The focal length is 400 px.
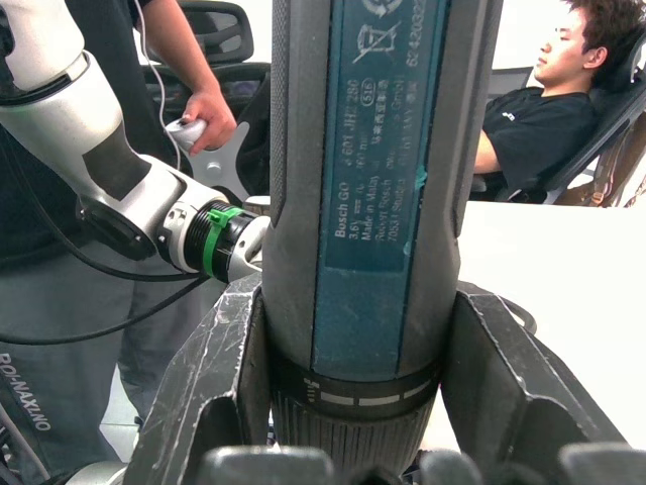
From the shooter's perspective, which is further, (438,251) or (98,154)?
(98,154)

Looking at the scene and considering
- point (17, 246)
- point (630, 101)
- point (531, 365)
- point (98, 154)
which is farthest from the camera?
point (630, 101)

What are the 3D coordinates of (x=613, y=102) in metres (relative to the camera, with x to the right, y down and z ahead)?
(0.753, -0.360, 1.013)

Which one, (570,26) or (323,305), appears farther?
(570,26)

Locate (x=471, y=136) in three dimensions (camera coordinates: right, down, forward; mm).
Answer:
(23, -16, 61)

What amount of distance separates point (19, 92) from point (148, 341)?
0.636 m

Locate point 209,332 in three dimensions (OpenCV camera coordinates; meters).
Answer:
(-0.019, 0.015, 0.066)

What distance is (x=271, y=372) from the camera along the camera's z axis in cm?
7.9

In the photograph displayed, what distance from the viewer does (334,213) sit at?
61 mm

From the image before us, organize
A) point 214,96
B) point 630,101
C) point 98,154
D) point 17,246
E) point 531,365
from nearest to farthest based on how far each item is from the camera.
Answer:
1. point 531,365
2. point 98,154
3. point 17,246
4. point 214,96
5. point 630,101

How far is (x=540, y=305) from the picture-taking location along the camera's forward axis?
35.3cm

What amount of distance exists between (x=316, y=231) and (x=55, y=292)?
56.1 cm

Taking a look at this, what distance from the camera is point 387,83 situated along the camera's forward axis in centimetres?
5.6

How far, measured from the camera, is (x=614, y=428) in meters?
0.055

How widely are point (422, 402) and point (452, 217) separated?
39 millimetres

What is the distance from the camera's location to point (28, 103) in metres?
0.218

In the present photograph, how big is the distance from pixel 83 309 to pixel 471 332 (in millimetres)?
597

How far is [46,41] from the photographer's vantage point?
0.212m

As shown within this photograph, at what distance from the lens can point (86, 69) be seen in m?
0.232

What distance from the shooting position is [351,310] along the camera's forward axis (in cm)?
6.6

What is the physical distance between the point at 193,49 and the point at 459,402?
0.768 meters

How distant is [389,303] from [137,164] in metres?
0.268

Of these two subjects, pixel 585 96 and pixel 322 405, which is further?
pixel 585 96
